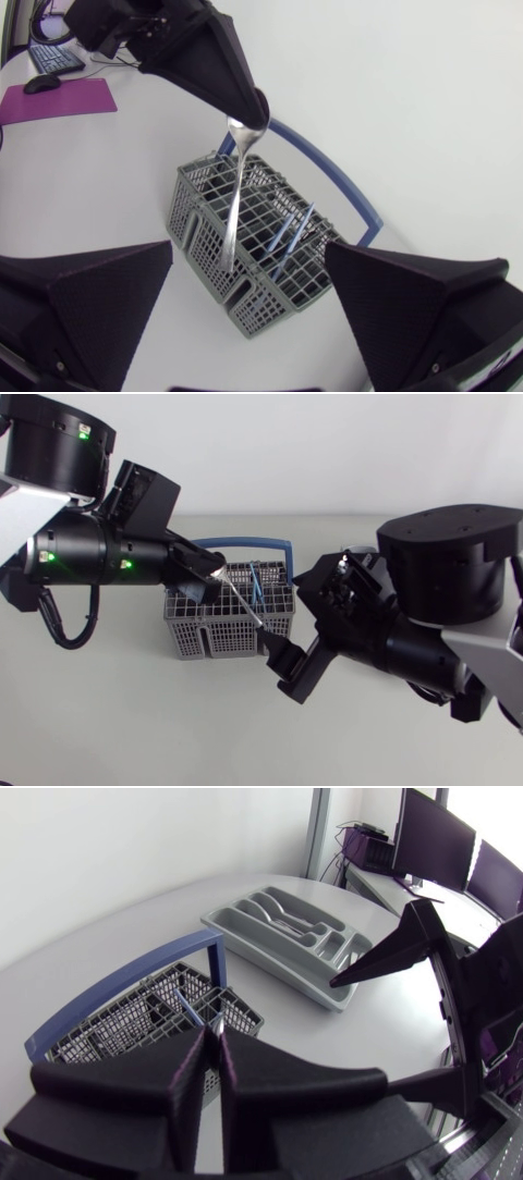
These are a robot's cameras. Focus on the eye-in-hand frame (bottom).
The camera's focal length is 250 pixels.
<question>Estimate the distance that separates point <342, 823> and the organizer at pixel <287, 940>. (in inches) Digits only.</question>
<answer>59.9</answer>
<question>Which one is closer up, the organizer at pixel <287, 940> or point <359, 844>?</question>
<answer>organizer at pixel <287, 940></answer>
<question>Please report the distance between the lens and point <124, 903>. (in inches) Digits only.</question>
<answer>24.5</answer>
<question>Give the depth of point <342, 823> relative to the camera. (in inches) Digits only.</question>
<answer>57.4</answer>
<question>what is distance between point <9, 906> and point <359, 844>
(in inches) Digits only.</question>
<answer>59.1</answer>
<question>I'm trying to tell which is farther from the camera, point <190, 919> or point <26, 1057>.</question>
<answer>point <190, 919></answer>
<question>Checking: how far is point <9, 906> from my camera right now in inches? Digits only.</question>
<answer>12.8</answer>
